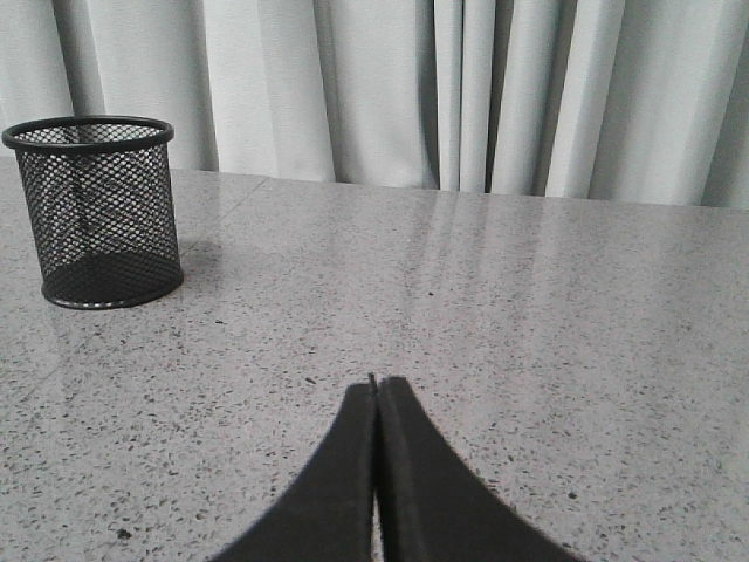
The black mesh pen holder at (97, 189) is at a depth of 0.312 m.
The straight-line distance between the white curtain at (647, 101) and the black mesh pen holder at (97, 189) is 0.519 m.
